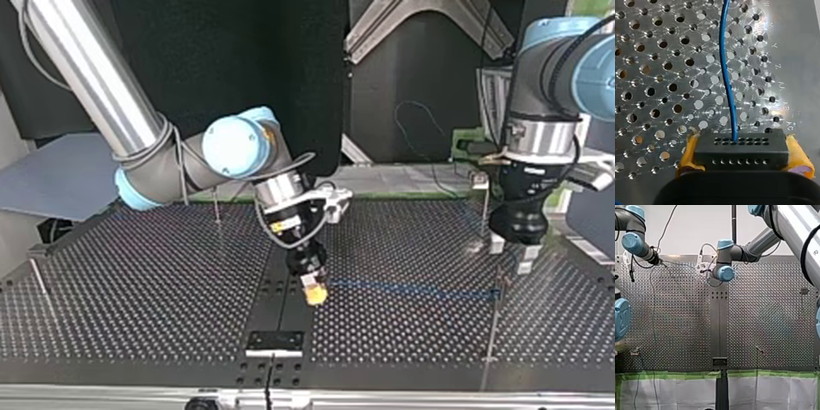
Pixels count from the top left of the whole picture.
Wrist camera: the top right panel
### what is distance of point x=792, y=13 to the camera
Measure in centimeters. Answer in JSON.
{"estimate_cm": 25}

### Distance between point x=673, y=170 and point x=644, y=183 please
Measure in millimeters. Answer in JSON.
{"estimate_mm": 27}

